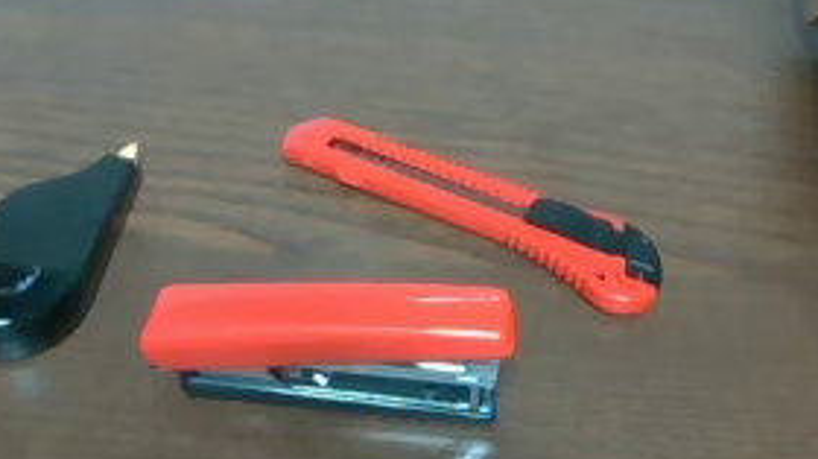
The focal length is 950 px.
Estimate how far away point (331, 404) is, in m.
0.273
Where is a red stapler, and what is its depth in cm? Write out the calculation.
Position in the image: (340, 343)
Endpoints: (148, 324), (506, 356)
Apparent size = √((506 − 148)² + (356 − 324)²) = 359 px
Actual size ≈ 9.9 cm
Depth = focal length × actual size ÷ apparent size = 950 × 9.9 ÷ 359 = 26.2 cm
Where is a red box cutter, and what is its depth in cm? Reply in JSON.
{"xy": [585, 247], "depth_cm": 31.9}
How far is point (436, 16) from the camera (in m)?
0.445
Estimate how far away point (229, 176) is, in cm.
35.0
